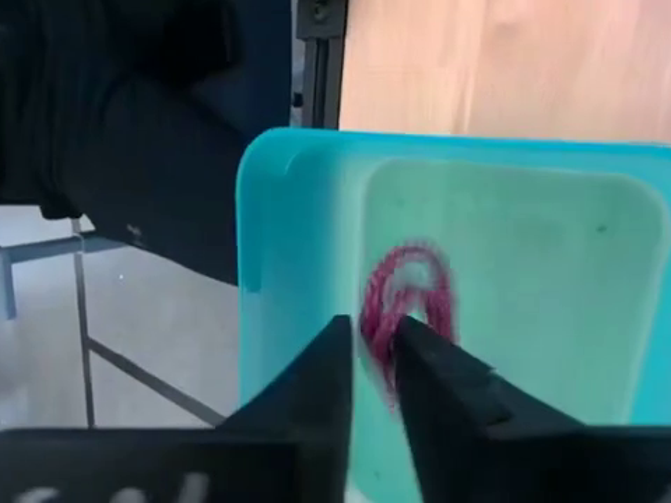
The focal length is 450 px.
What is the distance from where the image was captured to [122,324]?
1.921 metres

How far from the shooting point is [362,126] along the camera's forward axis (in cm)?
19.9

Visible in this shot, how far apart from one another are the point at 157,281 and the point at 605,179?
1760mm

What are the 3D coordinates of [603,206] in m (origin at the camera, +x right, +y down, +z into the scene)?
(0.091, -0.015, 0.153)

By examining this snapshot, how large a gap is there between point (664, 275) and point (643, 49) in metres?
0.072

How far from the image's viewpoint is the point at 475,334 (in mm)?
186

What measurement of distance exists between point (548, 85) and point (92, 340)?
231.9 cm

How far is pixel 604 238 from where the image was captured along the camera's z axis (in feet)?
0.506

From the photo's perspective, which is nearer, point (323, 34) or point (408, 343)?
point (408, 343)

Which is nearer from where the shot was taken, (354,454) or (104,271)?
(354,454)

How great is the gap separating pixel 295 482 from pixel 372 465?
0.699 ft

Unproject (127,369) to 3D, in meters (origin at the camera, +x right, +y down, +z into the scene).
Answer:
(-0.898, 0.512, 1.950)

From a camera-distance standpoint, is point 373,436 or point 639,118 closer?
point 639,118

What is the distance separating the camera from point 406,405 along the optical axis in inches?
3.69

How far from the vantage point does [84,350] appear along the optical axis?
7.024 feet

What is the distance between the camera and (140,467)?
34 mm

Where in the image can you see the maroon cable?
(407, 296)

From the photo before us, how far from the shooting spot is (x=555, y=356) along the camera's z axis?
0.169 metres
